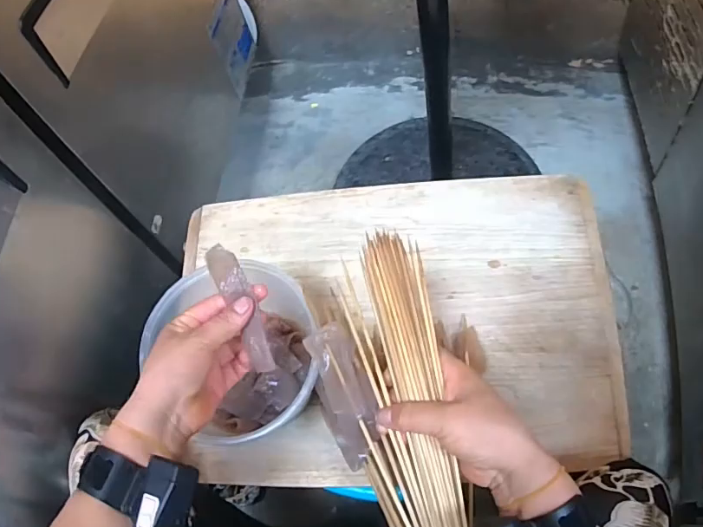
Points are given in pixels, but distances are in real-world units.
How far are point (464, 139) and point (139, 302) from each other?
712 millimetres

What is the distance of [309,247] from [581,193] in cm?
33.2

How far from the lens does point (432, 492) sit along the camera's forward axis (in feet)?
1.19

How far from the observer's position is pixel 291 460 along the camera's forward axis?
51.6 cm

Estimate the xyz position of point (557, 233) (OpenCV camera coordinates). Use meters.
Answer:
(0.235, -0.037, 0.577)

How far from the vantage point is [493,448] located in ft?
1.08

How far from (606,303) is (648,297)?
49.2 centimetres

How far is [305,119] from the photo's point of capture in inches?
47.39

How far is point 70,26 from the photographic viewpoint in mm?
475

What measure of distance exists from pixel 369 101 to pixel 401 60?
0.395 feet

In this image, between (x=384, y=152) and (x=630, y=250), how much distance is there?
1.773 ft

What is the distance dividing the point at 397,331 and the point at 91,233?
0.37 meters

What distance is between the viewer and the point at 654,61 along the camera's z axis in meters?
0.83

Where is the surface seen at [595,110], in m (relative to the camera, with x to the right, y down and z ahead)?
(0.570, -0.366, 1.125)

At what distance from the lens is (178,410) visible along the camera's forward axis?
0.35 m

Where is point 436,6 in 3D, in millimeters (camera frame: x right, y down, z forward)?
(99, -303, 571)

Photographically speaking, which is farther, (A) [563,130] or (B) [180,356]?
(A) [563,130]

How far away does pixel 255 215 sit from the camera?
63.8 cm

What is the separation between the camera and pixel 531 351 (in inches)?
20.83
